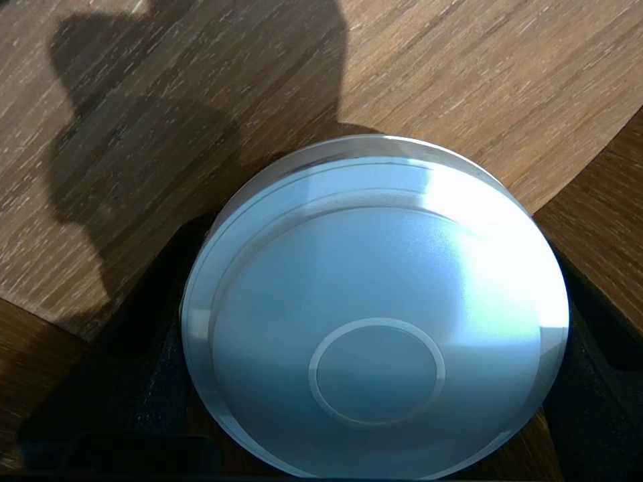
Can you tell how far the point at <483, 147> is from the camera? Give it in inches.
5.5
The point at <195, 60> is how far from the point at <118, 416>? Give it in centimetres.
8.4
